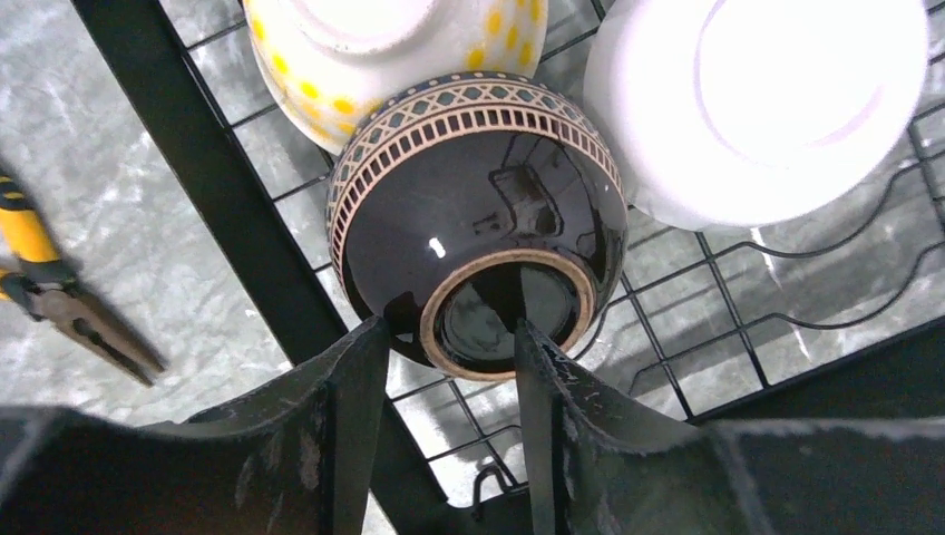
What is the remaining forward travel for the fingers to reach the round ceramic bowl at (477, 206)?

1.2 centimetres

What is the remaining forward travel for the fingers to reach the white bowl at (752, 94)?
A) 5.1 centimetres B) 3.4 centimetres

A

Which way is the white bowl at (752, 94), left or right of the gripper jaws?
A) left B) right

B

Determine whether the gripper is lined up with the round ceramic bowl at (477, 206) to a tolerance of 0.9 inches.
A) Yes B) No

B

